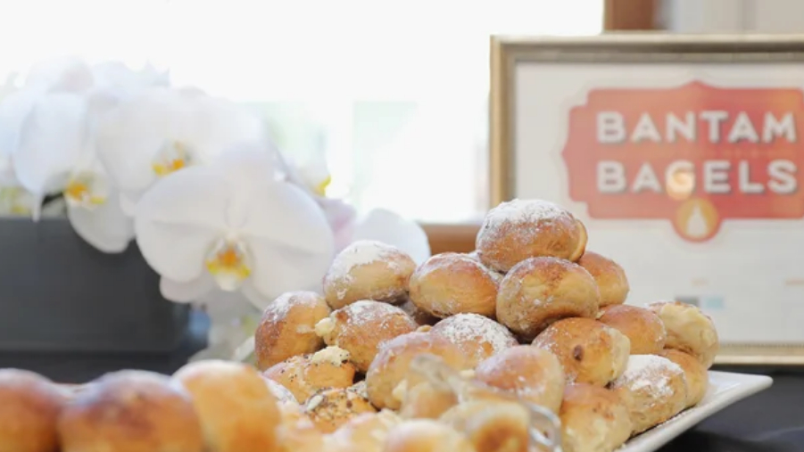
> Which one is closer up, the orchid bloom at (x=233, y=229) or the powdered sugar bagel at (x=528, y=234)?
powdered sugar bagel
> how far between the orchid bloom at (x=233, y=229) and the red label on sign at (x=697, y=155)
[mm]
253
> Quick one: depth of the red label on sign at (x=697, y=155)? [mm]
774
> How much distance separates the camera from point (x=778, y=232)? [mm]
768
